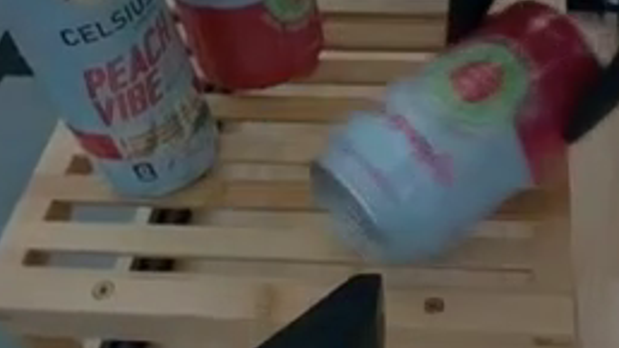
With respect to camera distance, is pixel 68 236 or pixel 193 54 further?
pixel 193 54

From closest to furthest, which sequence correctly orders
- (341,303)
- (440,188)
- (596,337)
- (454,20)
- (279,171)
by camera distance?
(341,303)
(440,188)
(454,20)
(279,171)
(596,337)

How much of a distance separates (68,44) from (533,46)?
0.173 metres

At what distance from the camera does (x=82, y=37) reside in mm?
300

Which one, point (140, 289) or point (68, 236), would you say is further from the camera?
point (68, 236)

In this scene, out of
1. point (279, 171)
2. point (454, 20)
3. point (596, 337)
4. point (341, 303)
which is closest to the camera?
point (341, 303)

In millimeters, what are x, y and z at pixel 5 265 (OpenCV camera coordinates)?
(-128, 40, 368)

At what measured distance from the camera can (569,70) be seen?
0.298 meters

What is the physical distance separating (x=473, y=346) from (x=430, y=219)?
0.061m

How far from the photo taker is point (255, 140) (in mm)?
387

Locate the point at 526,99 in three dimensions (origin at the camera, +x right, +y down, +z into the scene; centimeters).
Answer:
(8.4, -2.9, 29.2)

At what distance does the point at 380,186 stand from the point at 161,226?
124 millimetres

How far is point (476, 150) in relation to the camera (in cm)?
28.7

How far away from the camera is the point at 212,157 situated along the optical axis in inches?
14.87

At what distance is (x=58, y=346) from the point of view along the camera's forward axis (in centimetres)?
39.8

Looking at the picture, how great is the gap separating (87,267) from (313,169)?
0.410ft

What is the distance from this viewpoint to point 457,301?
310 millimetres

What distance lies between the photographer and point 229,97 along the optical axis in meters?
0.411

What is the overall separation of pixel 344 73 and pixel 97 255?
145mm

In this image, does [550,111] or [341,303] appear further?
[550,111]

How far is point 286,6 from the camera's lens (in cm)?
37.1

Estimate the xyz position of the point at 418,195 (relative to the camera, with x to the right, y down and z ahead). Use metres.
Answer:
(0.040, 0.008, 0.283)

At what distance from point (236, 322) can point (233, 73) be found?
130 millimetres
